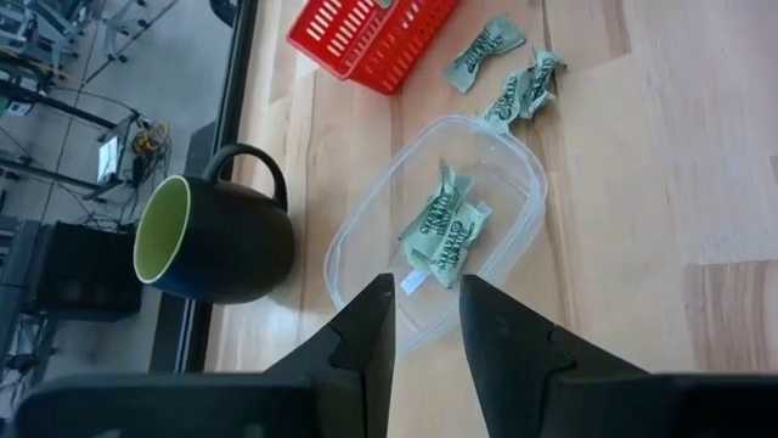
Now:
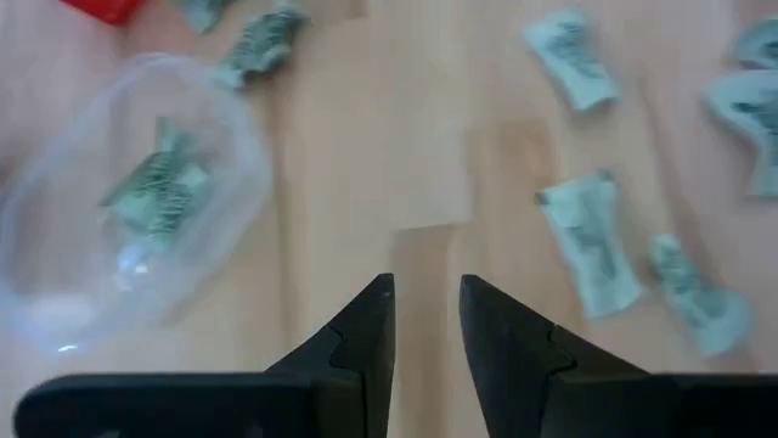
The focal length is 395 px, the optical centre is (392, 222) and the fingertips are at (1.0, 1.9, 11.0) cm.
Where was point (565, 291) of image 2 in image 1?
out of view
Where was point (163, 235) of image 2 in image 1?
[446, 265]
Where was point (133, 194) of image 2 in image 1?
[420, 230]
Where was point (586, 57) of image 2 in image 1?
out of view
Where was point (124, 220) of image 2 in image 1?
[413, 252]
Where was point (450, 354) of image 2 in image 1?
out of view
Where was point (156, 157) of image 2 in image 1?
[438, 199]
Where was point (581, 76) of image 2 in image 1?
out of view
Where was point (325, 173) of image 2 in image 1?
[599, 207]
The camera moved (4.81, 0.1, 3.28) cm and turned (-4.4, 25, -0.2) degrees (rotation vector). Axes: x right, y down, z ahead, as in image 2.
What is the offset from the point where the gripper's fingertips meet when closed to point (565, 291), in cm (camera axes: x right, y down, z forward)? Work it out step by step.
Match in image 1: out of view, so can't triangulate
Depth ~ 17.9 cm
Right of the camera = (x - centre x) * depth / focal length = (565 - 392) * 17.9 / 395 = 7.8 cm
Down from the camera = (y - centre y) * depth / focal length = (291 - 222) * 17.9 / 395 = 3.1 cm
From the fingertips = (right, down, depth) - fingertips = (7.8, 3.1, 17.9) - (1.0, 1.9, 11.0) = (6.8, 1.2, 6.9) cm
If I closed now, would that point be between the fingertips? no
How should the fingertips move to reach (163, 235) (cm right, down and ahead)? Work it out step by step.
Match in image 1: (446, 265)
Lens distortion: small
With the camera's turn undone = (446, 265) rotated by (4.4, -25, 0.2) degrees = (270, 235)
Shift in x = 270 - 163 = 107 px
Pixels from centre = 270 - 392 = -122 px
Depth = (focal length * move right - pixels from centre * move ahead) / shift = (395 * 4.81 - (-122) * 3.28) / 107 = (1899.95 - (-400.16)) / 107 = 2300.11 / 107 = 21.5 cm
Right of the camera = (x - centre x) * depth / focal length = (163 - 392) * 21.5 / 395 = -12.5 cm
Down from the camera = (y - centre y) * depth / focal length = (235 - 222) * 21.5 / 395 = 0.7 cm
From the fingertips = (right, down, depth) - fingertips = (-12.5, 0.7, 21.5) - (1.0, 1.9, 11.0) = (-13.5, -1.2, 10.5) cm
If I closed now, would that point be between the fingertips? no
